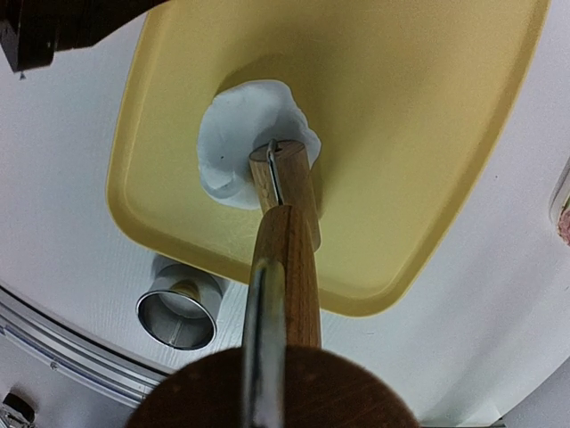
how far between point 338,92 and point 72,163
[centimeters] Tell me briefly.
Point 338,92 and point 72,163 sit about 18.9 centimeters from each other.
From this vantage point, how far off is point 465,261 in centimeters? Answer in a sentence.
In this image, the depth of point 465,261 is roughly 20.9 centimeters.
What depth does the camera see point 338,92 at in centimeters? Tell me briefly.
The depth of point 338,92 is 16.2 centimeters.
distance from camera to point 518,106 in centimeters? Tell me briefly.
The distance between the lens and point 518,106 is 15.5 centimeters.
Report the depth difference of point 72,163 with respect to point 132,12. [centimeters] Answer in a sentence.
The depth of point 72,163 minus the depth of point 132,12 comes out to 9.4 centimeters.
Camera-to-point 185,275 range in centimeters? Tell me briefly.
Measured from the camera, point 185,275 is 20.9 centimeters away.
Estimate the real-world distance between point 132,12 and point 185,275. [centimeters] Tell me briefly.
Between point 132,12 and point 185,275, the distance is 16.9 centimeters.
